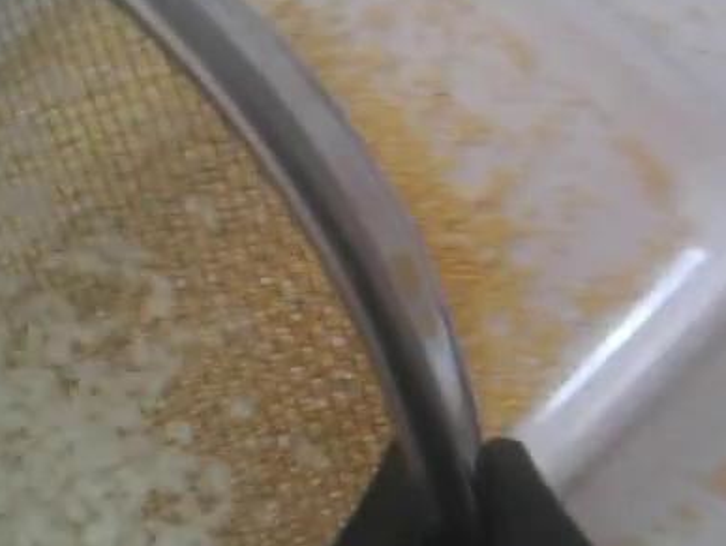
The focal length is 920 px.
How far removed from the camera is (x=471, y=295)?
0.223 meters

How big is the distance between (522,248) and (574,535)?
0.135 metres

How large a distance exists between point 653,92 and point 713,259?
0.135 ft

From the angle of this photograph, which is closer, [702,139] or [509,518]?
[509,518]

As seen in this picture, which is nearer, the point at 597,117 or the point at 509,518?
the point at 509,518

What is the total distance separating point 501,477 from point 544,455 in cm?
12.6

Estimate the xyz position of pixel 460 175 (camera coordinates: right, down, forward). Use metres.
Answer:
(0.023, -0.023, 0.220)

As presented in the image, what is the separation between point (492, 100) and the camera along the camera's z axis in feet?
0.714

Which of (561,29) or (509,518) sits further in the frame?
(561,29)

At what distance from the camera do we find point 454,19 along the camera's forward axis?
0.716ft

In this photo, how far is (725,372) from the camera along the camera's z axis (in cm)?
21.2

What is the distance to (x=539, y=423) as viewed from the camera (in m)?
0.222

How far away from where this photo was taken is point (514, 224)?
0.219m

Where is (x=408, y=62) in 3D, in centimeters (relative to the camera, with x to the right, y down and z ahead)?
(1.1, -5.0, 22.0)

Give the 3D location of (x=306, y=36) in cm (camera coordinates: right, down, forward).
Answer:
(-1.3, -5.7, 22.4)

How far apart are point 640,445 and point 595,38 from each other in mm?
97

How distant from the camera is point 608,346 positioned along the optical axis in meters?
0.217

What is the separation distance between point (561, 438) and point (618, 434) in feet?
0.044

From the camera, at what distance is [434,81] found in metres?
0.219

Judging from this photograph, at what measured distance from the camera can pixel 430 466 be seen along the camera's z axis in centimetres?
10.1

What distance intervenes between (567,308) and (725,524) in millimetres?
64
